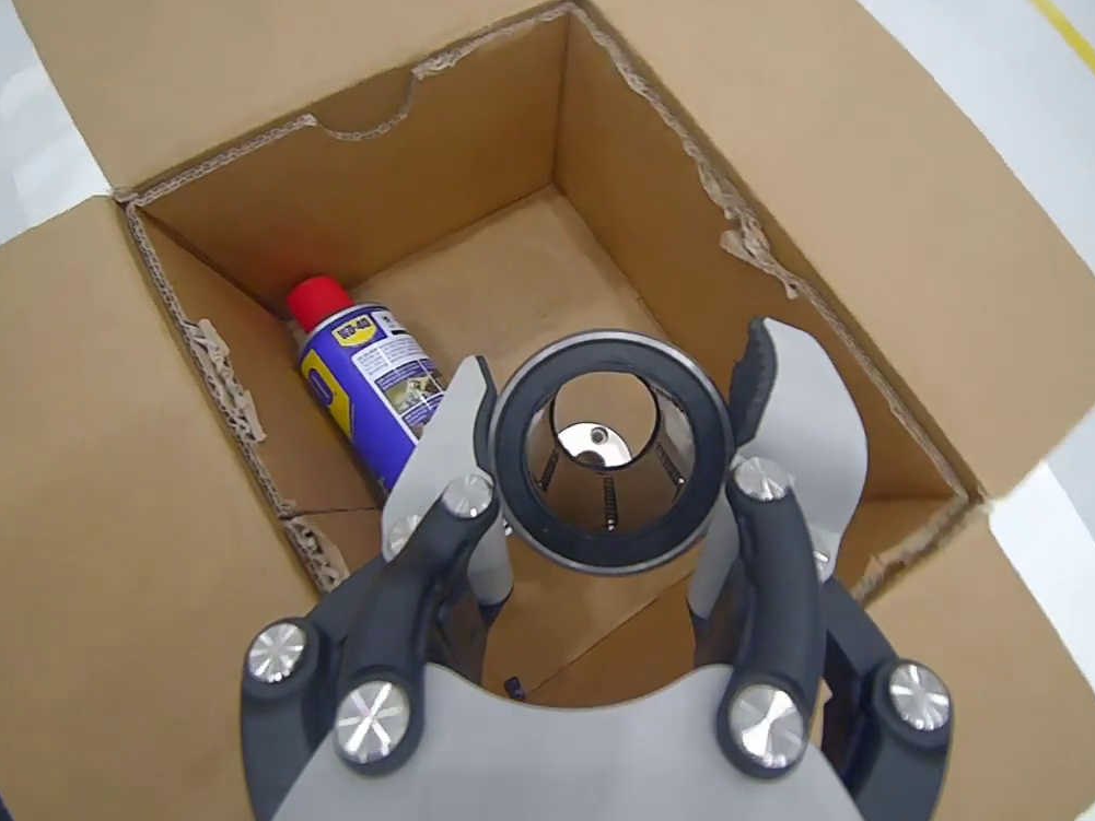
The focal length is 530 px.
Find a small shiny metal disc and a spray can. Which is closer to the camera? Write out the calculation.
Small shiny metal disc: pixel (585, 441), depth ≈ 33.8 cm
Spray can: pixel (371, 386), depth ≈ 28.4 cm
Compare the depths: 28.4 < 33.8
Closer to the camera: spray can
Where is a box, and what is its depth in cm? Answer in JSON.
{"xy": [455, 156], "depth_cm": 30.8}
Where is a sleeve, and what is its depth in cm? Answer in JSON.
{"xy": [610, 555], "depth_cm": 9.8}
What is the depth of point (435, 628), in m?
0.075
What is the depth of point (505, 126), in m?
0.312
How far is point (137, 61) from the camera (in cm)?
20.9
